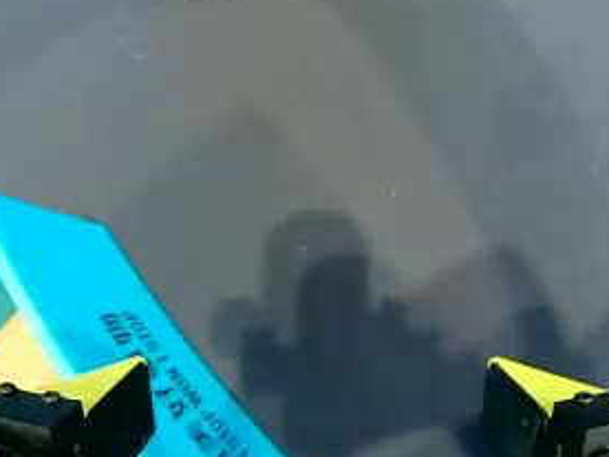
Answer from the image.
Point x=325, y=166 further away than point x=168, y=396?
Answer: yes
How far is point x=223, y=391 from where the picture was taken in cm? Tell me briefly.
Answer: Looks like 29.4cm.
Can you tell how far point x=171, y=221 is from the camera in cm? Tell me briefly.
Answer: The depth is 32.0cm.
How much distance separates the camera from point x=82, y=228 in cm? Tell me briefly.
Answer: Its depth is about 28.4cm.
